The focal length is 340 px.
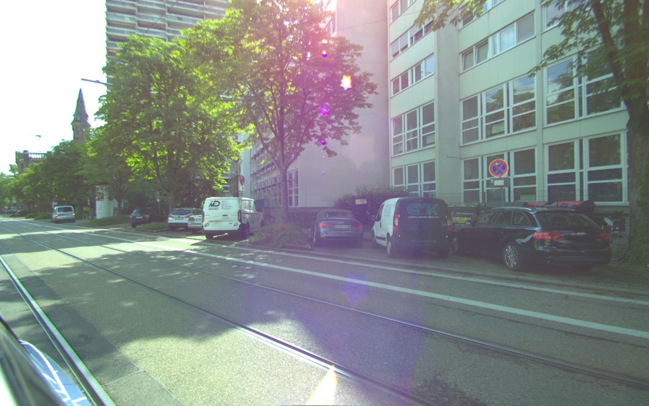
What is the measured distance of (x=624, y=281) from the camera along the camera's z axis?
20.5ft

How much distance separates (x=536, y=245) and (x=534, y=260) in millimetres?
374

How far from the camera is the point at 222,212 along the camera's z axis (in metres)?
15.1

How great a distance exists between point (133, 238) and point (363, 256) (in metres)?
13.7

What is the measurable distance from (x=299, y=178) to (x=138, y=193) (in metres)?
25.8

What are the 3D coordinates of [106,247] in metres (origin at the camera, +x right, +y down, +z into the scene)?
(-8.65, 1.79, 13.69)

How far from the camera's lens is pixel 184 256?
10429 millimetres

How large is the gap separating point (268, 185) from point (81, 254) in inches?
973

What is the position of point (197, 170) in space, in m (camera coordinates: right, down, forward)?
(-10.01, -2.55, 27.78)

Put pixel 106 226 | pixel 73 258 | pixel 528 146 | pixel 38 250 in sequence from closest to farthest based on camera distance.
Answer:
pixel 73 258, pixel 38 250, pixel 528 146, pixel 106 226

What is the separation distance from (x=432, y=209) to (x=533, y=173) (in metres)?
11.2

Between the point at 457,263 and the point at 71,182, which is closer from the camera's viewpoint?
the point at 457,263

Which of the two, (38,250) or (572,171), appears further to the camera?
(572,171)

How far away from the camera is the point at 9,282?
729cm

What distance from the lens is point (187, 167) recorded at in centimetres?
2959

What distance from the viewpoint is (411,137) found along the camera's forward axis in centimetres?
2888

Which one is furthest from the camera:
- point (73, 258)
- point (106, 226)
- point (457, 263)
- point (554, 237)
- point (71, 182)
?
point (71, 182)

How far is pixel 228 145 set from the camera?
28881 millimetres

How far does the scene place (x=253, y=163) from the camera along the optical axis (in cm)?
4246

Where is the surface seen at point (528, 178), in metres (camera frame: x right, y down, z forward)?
(11.14, -1.23, 17.94)

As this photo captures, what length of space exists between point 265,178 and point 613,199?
29919 millimetres

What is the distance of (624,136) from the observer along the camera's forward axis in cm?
1536

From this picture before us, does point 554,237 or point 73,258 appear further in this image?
point 73,258
